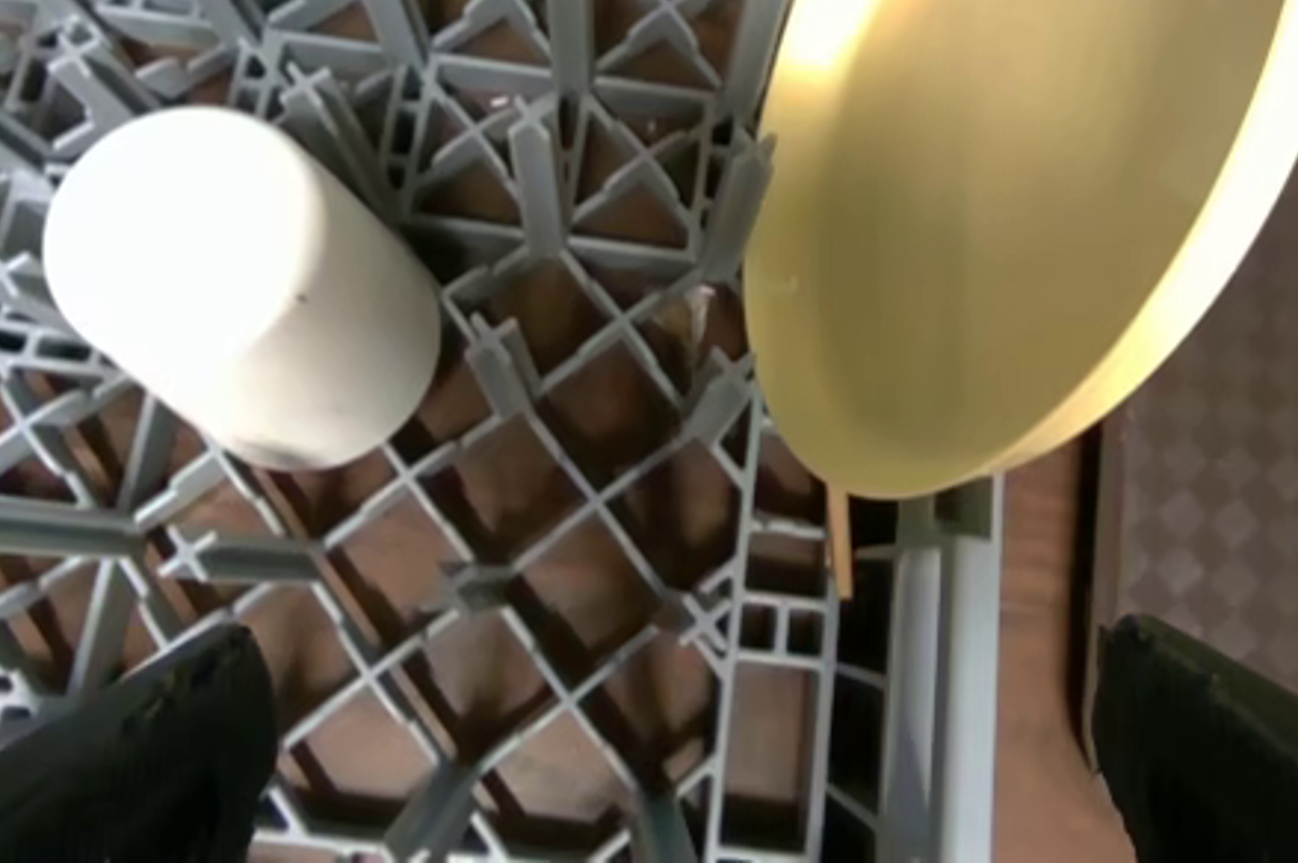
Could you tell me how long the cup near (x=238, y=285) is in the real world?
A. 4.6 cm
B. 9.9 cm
B.
